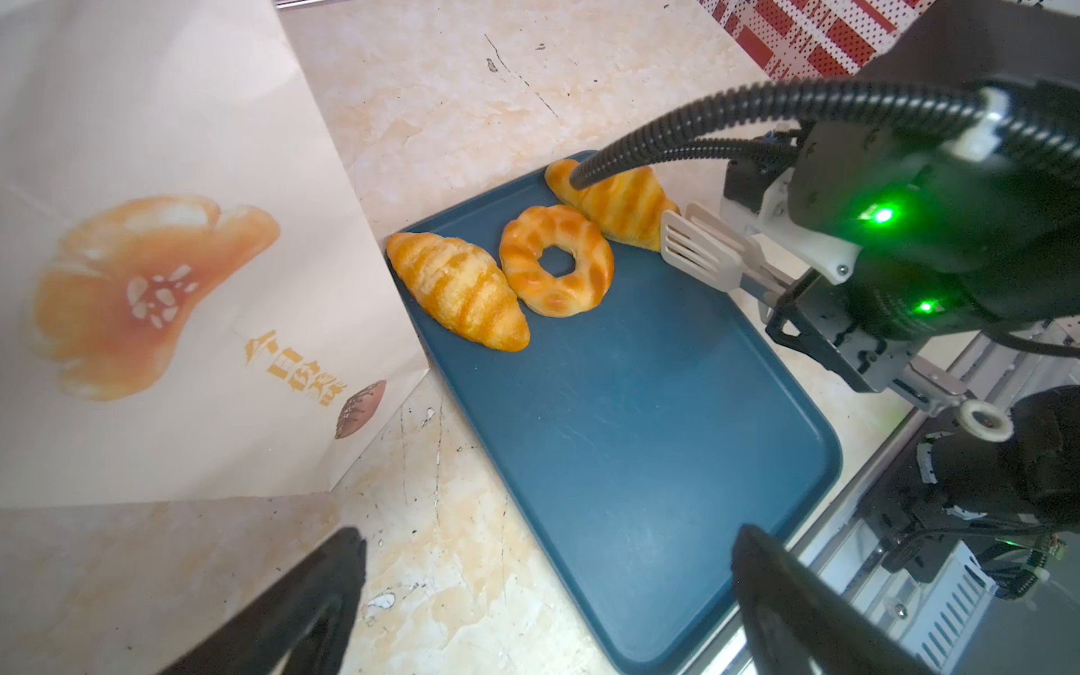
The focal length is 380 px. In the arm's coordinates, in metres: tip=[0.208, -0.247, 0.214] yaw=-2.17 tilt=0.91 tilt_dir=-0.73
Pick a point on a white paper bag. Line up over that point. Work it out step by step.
White paper bag: pixel (204, 317)
Where the gripper would land: (497, 532)
Gap right in the picture ~ -0.099 m
Gap up in the picture ~ 0.057 m
Picture right, in the arm's axes = (cos(yaw), sin(yaw)) = (cos(-2.17), sin(-2.17)) = (-0.564, -0.826)
Picture up, in the arm's axes = (-sin(yaw), cos(yaw)) = (0.826, -0.564)
Move = gap right * picture right + gap up * picture up = -0.099 * (-0.564, -0.826) + 0.057 * (0.826, -0.564) = (0.103, 0.050) m
Goal = tip + move = (0.208, -0.247) + (0.103, 0.050) = (0.311, -0.197) m
Length of the move = sqrt(0.103**2 + 0.050**2) = 0.114 m
Already lined up (within 0.02 m)? 0.114 >= 0.02, so no
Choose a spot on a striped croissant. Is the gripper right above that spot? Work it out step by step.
Striped croissant: pixel (448, 270)
Where the gripper would land: (497, 532)
Gap right in the picture ~ -0.050 m
Gap up in the picture ~ 0.167 m
Picture right, in the arm's axes = (cos(yaw), sin(yaw)) = (cos(-2.17), sin(-2.17)) = (-0.564, -0.826)
Picture up, in the arm's axes = (-sin(yaw), cos(yaw)) = (0.826, -0.564)
Move = gap right * picture right + gap up * picture up = -0.050 * (-0.564, -0.826) + 0.167 * (0.826, -0.564) = (0.166, -0.053) m
Goal = tip + move = (0.208, -0.247) + (0.166, -0.053) = (0.374, -0.300) m
Length of the move = sqrt(0.166**2 + (-0.053)**2) = 0.174 m
Lined up (within 0.02 m)? 0.174 >= 0.02, so no
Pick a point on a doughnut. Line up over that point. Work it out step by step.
Doughnut: pixel (549, 226)
Where the gripper would land: (497, 532)
Gap right in the picture ~ 0.032 m
Gap up in the picture ~ 0.234 m
Picture right, in the arm's axes = (cos(yaw), sin(yaw)) = (cos(-2.17), sin(-2.17)) = (-0.564, -0.826)
Picture up, in the arm's axes = (-sin(yaw), cos(yaw)) = (0.826, -0.564)
Move = gap right * picture right + gap up * picture up = 0.032 * (-0.564, -0.826) + 0.234 * (0.826, -0.564) = (0.175, -0.158) m
Goal = tip + move = (0.208, -0.247) + (0.175, -0.158) = (0.383, -0.405) m
Length of the move = sqrt(0.175**2 + (-0.158)**2) = 0.236 m
Already lined up (within 0.02 m)? 0.236 >= 0.02, so no
